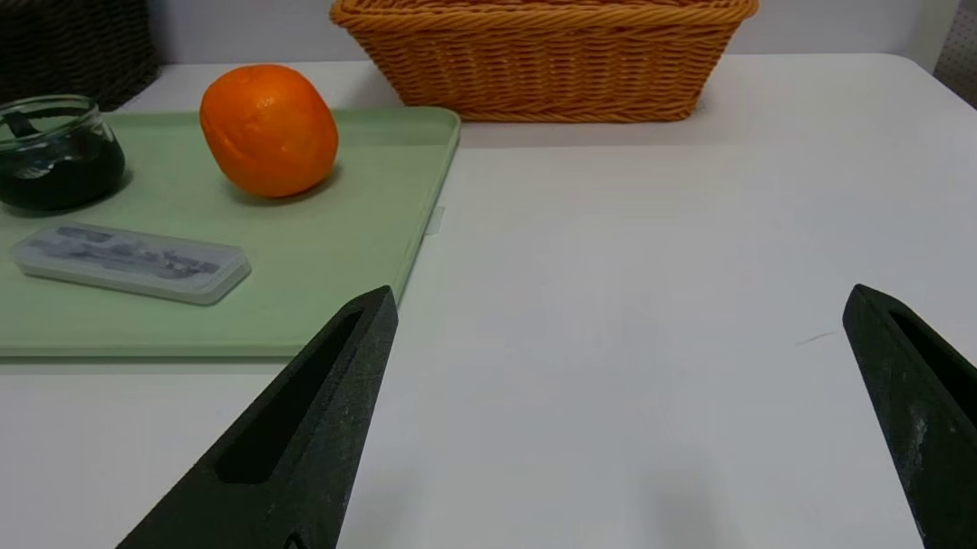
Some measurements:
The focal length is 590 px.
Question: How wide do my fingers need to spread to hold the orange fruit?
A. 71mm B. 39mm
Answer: A

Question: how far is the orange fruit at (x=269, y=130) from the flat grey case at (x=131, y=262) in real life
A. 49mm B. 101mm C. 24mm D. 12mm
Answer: B

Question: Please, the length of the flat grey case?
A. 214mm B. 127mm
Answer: B

